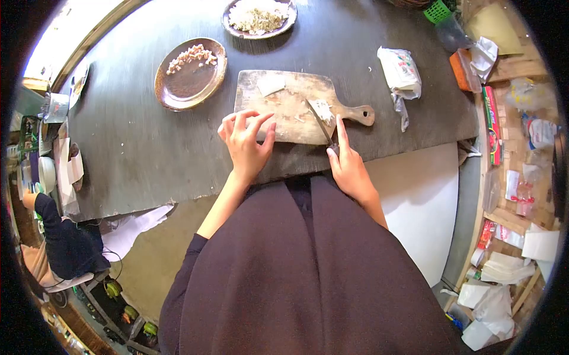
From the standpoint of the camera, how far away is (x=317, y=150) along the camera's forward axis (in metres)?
0.405

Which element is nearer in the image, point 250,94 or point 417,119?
point 250,94

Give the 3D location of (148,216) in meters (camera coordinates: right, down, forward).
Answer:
(-0.895, 0.266, 0.913)

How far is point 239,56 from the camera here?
35.8 centimetres

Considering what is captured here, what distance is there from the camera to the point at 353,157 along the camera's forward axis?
0.324 meters

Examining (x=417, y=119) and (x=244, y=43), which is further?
(x=417, y=119)

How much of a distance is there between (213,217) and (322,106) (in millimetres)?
326

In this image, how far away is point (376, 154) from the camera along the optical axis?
41.2 centimetres

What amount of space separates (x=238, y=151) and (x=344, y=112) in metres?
0.243

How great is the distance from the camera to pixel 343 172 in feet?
1.056

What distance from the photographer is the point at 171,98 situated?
338 millimetres

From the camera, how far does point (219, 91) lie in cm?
36.5

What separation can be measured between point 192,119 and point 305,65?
289mm

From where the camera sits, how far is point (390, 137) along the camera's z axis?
406mm

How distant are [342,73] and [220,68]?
0.930 feet

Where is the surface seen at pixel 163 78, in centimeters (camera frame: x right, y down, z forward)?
(-30.8, -24.2, 33.0)

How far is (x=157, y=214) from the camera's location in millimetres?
1063

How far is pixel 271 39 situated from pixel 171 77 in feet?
0.867

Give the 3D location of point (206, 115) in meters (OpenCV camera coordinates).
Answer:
(-0.184, -0.137, 0.373)

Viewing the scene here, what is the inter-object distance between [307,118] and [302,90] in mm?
64
